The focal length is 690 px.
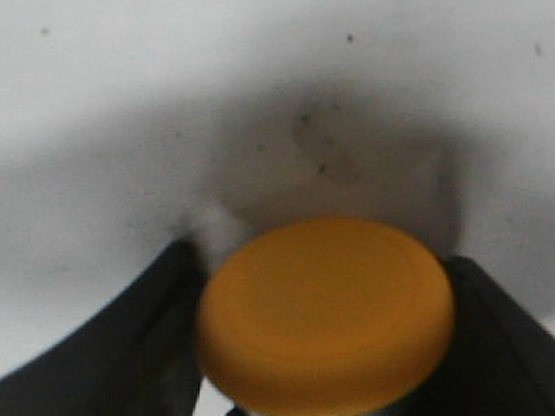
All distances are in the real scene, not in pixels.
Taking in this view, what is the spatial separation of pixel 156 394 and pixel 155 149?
0.037m

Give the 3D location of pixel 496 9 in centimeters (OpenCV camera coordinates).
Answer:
(3.3, -3.0, 10.1)

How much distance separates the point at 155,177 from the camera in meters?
0.114

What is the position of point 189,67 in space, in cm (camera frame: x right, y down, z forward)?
(-1.3, -2.1, 10.5)

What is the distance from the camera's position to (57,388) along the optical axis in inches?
3.12

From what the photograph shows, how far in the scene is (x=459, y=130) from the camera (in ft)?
0.365

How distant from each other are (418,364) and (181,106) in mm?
52

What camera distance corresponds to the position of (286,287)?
4.12 inches

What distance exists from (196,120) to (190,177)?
0.010m

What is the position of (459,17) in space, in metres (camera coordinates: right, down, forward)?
(0.028, -0.029, 0.102)

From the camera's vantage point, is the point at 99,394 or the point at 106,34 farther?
the point at 106,34

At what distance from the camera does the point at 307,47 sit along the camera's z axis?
0.340 feet

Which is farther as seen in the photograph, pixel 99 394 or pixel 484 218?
pixel 484 218

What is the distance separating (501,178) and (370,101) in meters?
0.028

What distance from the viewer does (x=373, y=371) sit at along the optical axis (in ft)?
0.311

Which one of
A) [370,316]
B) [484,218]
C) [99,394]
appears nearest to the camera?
[99,394]

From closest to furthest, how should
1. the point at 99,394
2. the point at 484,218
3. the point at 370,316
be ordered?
the point at 99,394 < the point at 370,316 < the point at 484,218

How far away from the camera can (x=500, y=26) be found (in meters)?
0.103

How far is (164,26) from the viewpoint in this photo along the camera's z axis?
4.00 inches

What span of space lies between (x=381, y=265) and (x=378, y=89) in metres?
0.027

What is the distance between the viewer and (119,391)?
8.2cm

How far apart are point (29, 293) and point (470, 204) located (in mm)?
77
